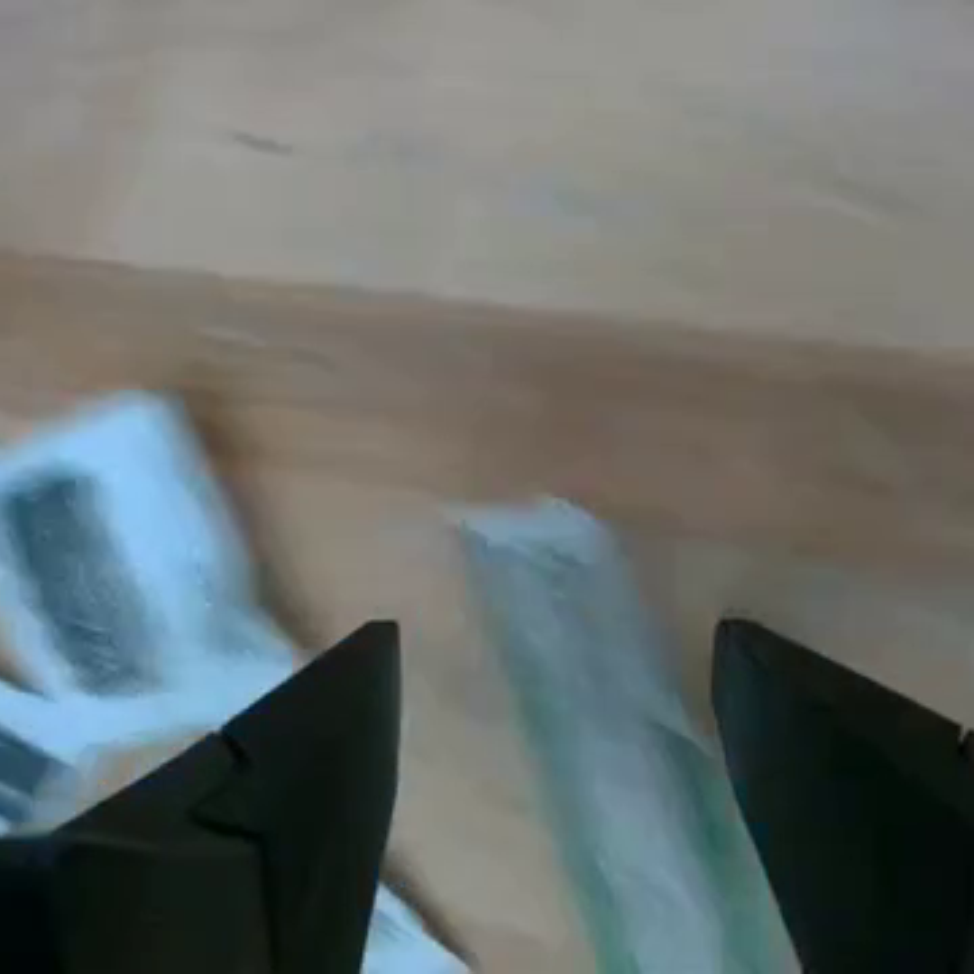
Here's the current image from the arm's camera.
### When listing objects in order starting from the image's left edge, does the white sachet seen at (79, 550) come after or before the gripper?
before

### If this photo were flipped upside down, would the white sachet seen at (79, 550) appear below the slim pale-green strip packet seen at (615, 758)?
yes

### Would a robot that believes the slim pale-green strip packet seen at (615, 758) is further right than the white sachet seen at (79, 550) in this view be mistaken?
no

